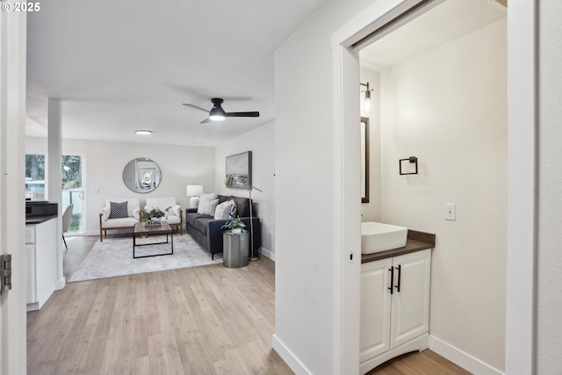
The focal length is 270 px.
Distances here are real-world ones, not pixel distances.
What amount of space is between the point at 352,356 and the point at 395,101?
6.55 ft

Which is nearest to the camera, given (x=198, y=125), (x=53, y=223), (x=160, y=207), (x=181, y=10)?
(x=181, y=10)

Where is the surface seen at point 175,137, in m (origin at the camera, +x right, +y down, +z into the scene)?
(-2.42, -1.15, 6.24)

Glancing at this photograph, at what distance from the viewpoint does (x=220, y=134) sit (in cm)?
587

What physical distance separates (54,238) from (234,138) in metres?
3.91

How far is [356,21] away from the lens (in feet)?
4.34

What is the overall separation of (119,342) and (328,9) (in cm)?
289

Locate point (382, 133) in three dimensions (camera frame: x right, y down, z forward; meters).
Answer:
(0.93, -0.49, 2.49)

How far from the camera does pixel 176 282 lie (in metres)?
3.61

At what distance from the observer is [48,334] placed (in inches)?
93.0

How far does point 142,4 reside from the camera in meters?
1.61

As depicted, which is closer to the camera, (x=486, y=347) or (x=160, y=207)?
(x=486, y=347)

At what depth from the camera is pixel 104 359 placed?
2.03m

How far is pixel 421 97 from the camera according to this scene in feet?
7.20

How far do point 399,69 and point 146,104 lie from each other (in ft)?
10.2

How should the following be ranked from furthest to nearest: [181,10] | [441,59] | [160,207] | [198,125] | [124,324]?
1. [160,207]
2. [198,125]
3. [124,324]
4. [441,59]
5. [181,10]

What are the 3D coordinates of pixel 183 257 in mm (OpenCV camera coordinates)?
(-1684, 1219, 4727)

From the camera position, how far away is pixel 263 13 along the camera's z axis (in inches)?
66.0

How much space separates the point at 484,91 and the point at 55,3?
8.89 feet

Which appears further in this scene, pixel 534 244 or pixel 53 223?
pixel 53 223

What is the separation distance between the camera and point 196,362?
201 cm

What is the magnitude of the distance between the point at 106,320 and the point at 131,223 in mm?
3997

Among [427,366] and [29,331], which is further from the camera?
[29,331]
